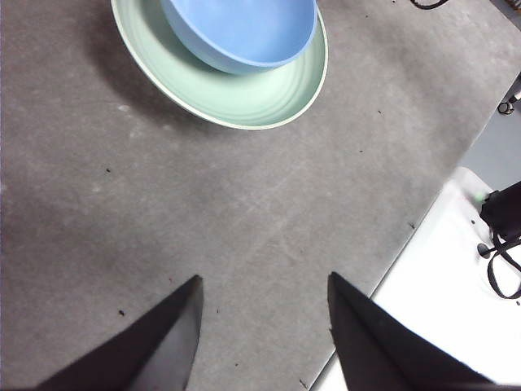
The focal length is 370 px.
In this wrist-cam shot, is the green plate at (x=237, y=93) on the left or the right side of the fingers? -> left
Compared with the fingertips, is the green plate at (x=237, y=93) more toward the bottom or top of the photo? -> top
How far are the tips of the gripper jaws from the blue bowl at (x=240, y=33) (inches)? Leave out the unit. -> 13.0
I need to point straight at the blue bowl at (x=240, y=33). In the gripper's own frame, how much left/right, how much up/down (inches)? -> 1.1 to the left and 3.7 up
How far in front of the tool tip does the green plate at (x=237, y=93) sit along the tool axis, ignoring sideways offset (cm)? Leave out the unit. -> 29.4
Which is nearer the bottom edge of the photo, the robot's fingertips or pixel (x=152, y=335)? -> pixel (x=152, y=335)
